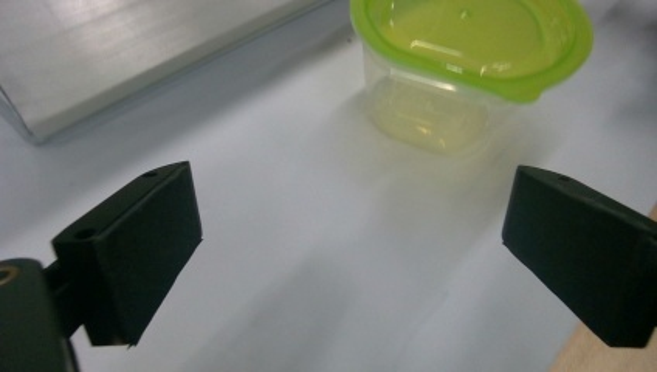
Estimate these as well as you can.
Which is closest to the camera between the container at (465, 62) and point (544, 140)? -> the container at (465, 62)
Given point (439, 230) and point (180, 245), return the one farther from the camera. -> point (439, 230)
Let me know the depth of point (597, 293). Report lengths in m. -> 0.070m
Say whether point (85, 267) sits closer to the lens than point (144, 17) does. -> yes
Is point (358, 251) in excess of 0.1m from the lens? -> yes
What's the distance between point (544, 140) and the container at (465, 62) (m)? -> 0.093m
